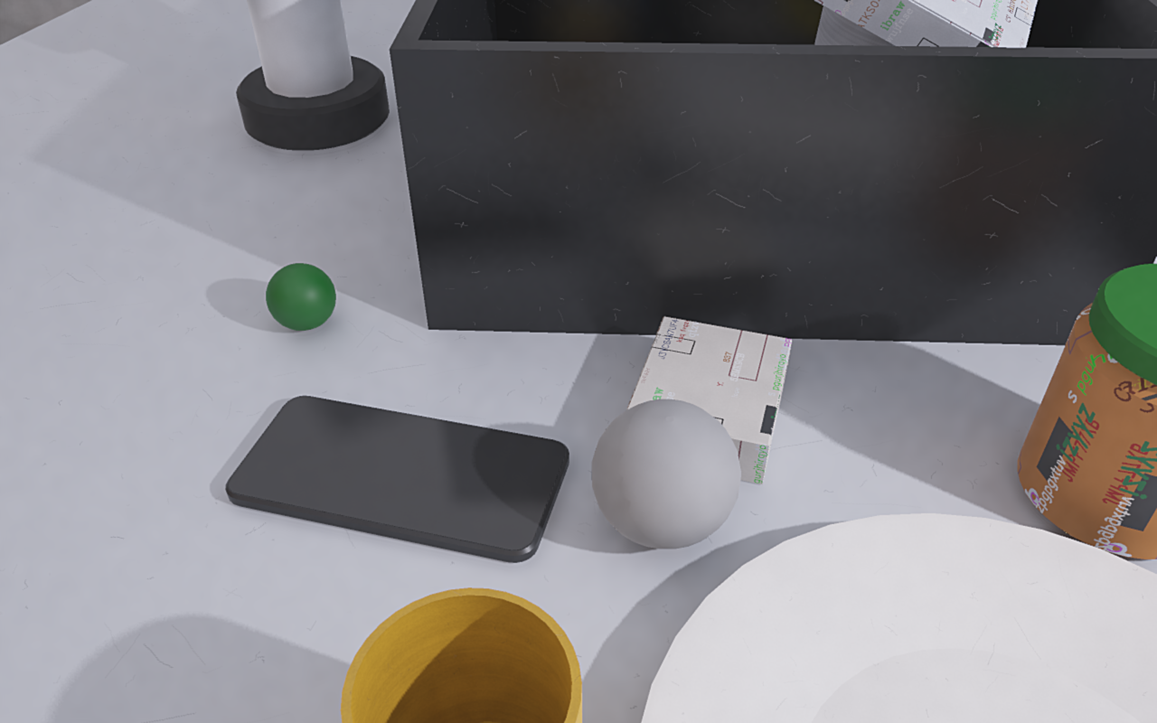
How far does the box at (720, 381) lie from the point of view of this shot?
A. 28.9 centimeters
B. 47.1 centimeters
B
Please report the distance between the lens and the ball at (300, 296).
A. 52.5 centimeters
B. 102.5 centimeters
A
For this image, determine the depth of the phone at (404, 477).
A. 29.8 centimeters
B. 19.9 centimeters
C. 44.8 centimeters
C
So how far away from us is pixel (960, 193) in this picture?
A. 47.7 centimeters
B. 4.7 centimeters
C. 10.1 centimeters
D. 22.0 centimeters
A
